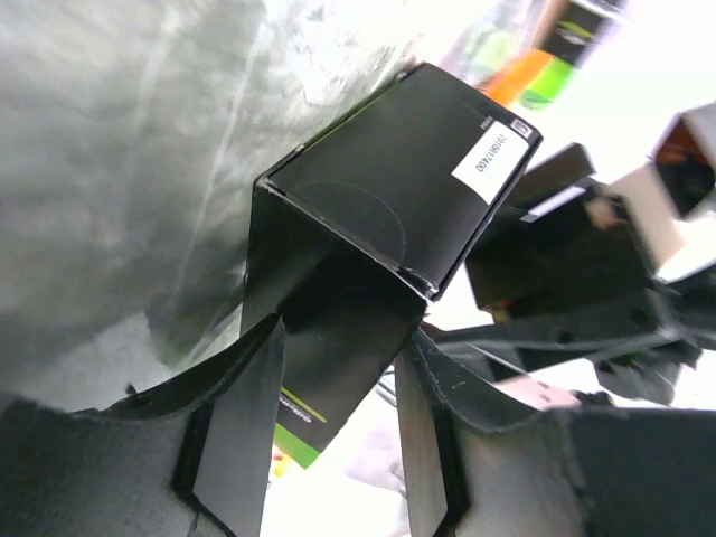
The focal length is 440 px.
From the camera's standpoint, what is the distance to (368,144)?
13.0 centimetres

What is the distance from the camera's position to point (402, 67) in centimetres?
15.7

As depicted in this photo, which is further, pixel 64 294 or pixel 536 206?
pixel 536 206

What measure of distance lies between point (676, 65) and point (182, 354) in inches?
36.94

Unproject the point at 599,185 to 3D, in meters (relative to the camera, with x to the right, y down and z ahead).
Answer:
(0.127, -0.045, 0.228)

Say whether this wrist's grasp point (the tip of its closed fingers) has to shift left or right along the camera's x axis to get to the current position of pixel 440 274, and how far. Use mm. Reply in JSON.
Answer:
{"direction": "right", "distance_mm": 27}

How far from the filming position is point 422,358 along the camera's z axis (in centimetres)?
10.2

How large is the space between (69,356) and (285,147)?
0.220 ft

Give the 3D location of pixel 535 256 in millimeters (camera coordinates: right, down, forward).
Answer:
(101, -8, 246)

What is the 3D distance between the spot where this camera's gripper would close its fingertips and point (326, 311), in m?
0.019

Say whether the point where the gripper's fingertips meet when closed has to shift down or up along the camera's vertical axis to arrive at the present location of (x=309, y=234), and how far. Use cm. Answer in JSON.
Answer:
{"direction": "up", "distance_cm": 2.7}

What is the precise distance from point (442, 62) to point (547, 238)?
111 millimetres

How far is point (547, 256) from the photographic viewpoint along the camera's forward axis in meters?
0.241

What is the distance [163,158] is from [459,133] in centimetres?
10.3

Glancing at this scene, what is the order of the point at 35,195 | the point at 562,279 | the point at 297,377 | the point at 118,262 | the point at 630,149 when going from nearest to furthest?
1. the point at 35,195
2. the point at 118,262
3. the point at 297,377
4. the point at 562,279
5. the point at 630,149

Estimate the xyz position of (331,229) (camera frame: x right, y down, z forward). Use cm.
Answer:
(-0.6, -1.0, 10.9)

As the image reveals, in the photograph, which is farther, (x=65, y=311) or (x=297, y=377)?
(x=297, y=377)

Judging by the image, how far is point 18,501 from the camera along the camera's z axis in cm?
3.7

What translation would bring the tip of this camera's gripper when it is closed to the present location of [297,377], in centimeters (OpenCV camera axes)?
(-1.6, 2.1, 1.2)

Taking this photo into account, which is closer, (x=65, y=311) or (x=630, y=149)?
(x=65, y=311)

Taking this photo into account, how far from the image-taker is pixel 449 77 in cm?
16.6

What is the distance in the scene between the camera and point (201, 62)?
6.8 cm

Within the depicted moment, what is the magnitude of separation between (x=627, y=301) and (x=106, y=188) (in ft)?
0.691

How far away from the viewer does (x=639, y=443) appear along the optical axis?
0.032 m

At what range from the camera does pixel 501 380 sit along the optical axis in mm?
251

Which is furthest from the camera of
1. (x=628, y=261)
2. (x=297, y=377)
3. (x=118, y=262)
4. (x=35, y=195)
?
(x=628, y=261)

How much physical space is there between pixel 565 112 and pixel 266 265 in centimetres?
84.8
